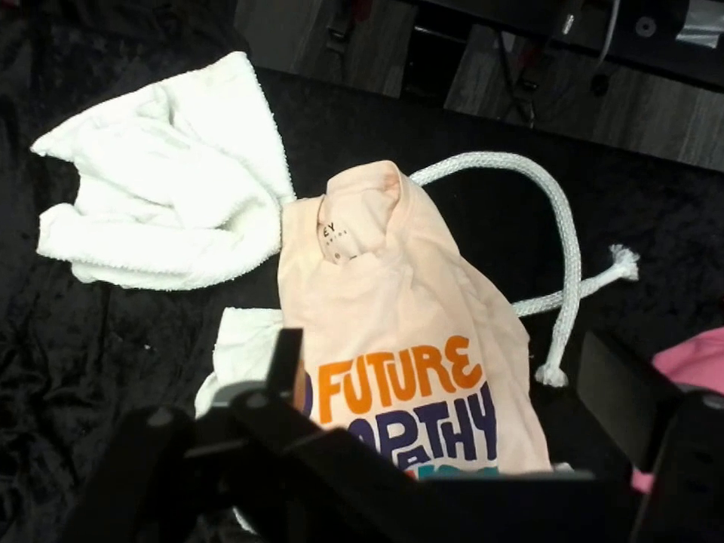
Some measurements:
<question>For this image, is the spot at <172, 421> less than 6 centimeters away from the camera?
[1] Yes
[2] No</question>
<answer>2</answer>
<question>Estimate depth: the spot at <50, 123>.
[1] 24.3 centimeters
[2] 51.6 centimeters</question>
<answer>2</answer>
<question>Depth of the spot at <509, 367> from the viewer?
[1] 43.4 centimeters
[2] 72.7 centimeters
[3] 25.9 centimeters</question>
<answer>1</answer>
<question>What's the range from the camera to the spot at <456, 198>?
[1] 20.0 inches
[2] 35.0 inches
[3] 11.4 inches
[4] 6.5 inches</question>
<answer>1</answer>
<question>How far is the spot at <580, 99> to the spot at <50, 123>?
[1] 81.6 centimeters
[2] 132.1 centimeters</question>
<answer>2</answer>
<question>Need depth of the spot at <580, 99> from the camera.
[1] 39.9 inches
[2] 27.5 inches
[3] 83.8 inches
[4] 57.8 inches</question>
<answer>4</answer>
